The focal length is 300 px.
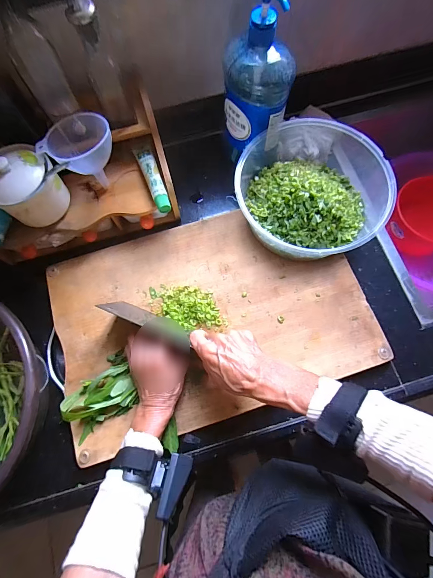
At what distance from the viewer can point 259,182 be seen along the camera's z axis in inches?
20.42

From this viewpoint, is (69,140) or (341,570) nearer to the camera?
(341,570)

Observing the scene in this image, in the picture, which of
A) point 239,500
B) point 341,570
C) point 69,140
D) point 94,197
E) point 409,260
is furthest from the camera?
point 409,260

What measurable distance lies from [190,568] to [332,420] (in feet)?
0.796

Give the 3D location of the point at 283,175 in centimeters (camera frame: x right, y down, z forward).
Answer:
(11.1, -18.8, 49.6)

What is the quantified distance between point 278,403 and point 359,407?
76mm

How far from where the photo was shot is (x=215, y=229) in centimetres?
53.6

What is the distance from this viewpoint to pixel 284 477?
1.274 feet

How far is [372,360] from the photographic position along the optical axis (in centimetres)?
46.3

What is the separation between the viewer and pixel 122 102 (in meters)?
0.451

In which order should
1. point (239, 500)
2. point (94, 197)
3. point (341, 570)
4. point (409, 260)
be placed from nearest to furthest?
1. point (341, 570)
2. point (239, 500)
3. point (94, 197)
4. point (409, 260)

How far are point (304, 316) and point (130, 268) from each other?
30.3 centimetres

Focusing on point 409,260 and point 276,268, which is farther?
point 409,260

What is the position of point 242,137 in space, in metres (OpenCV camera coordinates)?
(0.046, -0.263, 0.521)

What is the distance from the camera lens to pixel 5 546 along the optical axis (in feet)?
4.074

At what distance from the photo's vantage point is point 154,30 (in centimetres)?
45.4

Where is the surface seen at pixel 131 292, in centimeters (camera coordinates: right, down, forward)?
(-14.3, 0.7, 50.3)

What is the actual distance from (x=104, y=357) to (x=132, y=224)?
0.235 meters

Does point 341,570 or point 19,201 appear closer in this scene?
point 341,570

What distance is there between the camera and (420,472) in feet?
0.784

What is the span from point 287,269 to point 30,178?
406 millimetres

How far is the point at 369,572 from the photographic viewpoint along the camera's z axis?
0.920 ft

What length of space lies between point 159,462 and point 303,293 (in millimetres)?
323
